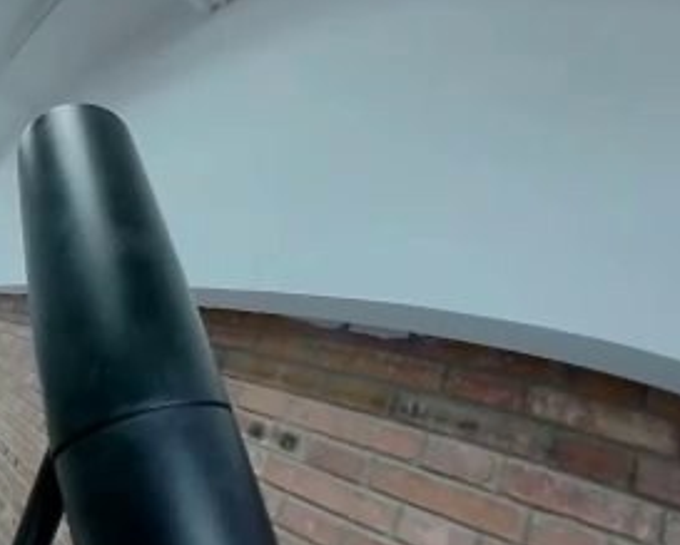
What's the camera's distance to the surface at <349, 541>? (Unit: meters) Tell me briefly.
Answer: From the viewpoint of this photo, the surface at <349, 541> is 0.506 meters away.
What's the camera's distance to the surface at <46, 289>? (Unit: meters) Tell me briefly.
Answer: From the viewpoint of this photo, the surface at <46, 289> is 0.094 meters away.
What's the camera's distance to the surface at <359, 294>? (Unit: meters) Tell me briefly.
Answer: From the viewpoint of this photo, the surface at <359, 294> is 0.588 meters away.
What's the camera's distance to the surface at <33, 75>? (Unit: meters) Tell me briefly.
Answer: From the viewpoint of this photo, the surface at <33, 75> is 2.139 meters away.
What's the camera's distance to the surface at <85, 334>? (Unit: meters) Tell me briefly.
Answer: From the viewpoint of this photo, the surface at <85, 334> is 0.089 meters away.
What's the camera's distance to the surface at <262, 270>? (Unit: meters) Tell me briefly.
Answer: From the viewpoint of this photo, the surface at <262, 270> is 0.678 meters away.
